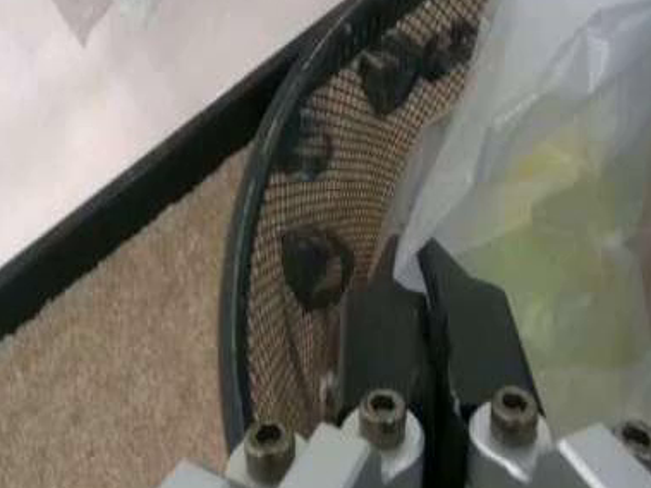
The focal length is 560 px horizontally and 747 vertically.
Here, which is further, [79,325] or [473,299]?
[79,325]

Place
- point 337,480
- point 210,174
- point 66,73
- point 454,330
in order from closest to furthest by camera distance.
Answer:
point 337,480
point 454,330
point 66,73
point 210,174

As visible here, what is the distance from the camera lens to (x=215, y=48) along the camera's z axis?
17.91 inches

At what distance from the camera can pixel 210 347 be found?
45.6 centimetres

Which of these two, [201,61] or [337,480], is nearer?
[337,480]

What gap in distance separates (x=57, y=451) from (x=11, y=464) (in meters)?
0.037

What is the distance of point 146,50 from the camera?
42.2 centimetres

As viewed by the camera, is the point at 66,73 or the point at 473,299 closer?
the point at 473,299

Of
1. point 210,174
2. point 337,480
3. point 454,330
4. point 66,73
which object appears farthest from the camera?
point 210,174

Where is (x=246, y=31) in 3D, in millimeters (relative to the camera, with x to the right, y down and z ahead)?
(-63, -128, 462)

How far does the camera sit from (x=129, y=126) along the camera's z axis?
0.450 meters

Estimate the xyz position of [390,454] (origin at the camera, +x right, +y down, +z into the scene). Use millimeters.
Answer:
(10, 25, 87)

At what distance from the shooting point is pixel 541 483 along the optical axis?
3.03 inches

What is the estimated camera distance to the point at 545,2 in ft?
0.532

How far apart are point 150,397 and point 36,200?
141mm

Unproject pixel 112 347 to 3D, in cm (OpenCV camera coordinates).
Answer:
(-17.3, 6.4, 46.9)

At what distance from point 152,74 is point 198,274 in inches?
4.97

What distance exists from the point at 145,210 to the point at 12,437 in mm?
169

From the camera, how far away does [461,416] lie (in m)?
0.090

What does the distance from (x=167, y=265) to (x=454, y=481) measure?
16.87 inches

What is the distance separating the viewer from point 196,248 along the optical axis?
0.493m

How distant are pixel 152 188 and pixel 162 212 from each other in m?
0.025

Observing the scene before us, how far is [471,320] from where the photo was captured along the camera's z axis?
0.354 ft
